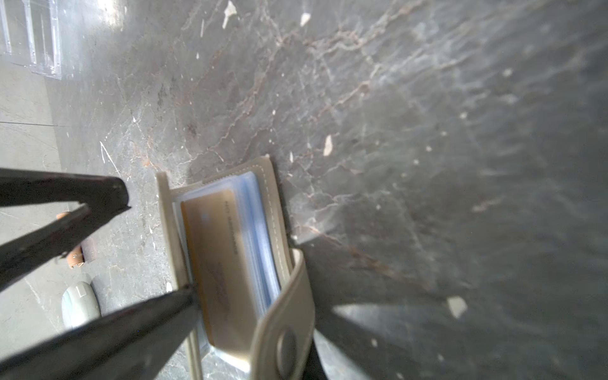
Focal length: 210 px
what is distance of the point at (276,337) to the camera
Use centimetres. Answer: That's 6.2 cm.
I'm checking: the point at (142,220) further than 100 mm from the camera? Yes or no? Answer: yes
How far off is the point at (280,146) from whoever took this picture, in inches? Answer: Roughly 3.7 in from the viewpoint.
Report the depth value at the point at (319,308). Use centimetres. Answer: It's 9.3 cm away.
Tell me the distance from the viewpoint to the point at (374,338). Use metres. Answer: 0.080 m from the camera.
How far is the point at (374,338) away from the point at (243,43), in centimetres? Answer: Straight line: 12.9 cm.
